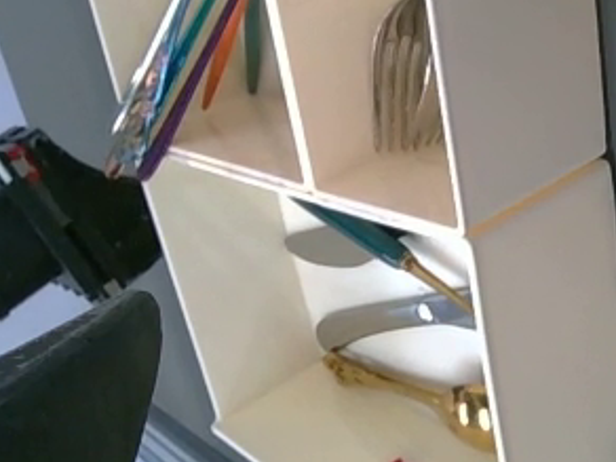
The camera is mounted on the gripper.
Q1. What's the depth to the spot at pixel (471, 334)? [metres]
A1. roughly 0.360m

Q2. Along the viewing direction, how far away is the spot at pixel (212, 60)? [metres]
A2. roughly 0.372m

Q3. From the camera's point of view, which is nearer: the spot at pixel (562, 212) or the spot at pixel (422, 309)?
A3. the spot at pixel (562, 212)

